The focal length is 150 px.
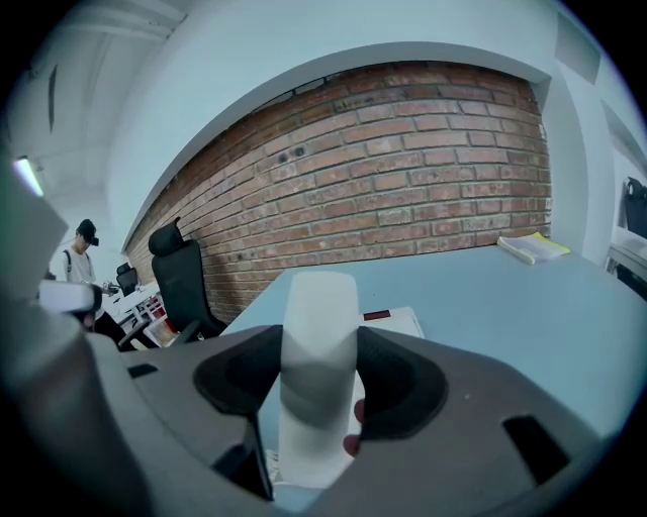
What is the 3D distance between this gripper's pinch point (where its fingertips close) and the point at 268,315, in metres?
0.33

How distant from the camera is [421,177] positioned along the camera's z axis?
1.358 ft

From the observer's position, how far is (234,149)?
1.805 ft

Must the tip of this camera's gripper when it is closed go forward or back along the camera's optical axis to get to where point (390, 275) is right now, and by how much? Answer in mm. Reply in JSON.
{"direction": "forward", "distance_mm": 329}

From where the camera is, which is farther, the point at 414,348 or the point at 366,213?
the point at 366,213

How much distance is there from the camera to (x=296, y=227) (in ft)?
1.98

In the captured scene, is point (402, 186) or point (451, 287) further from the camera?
point (402, 186)

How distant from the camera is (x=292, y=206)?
575 millimetres

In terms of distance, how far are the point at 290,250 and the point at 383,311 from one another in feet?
1.65

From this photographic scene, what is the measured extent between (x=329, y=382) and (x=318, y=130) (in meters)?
0.63

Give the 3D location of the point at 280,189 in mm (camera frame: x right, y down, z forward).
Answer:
(-161, -256, 564)

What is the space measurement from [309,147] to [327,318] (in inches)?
22.52

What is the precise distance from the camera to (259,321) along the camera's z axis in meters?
0.37

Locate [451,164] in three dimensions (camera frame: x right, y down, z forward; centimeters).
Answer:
(42.4, -29.5, 36.5)

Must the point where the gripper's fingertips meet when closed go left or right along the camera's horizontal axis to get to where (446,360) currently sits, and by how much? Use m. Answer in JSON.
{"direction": "right", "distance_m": 0.054}

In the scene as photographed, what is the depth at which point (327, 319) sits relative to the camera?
0.287 ft

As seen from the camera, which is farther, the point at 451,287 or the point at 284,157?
the point at 284,157

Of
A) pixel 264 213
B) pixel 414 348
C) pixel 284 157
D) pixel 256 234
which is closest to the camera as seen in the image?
pixel 414 348

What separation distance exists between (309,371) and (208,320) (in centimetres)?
90.9

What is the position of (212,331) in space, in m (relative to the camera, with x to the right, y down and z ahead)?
(-0.617, 0.441, 0.705)

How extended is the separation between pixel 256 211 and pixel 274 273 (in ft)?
0.99

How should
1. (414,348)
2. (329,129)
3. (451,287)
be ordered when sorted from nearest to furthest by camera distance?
(414,348)
(451,287)
(329,129)

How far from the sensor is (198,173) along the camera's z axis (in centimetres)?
64.7

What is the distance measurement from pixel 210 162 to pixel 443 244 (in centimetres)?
109.6

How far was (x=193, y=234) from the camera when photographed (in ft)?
2.71

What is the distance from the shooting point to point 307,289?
3.71 inches

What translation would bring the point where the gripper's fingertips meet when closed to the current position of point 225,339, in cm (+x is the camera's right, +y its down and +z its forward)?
(-3.7, -1.4, -4.8)
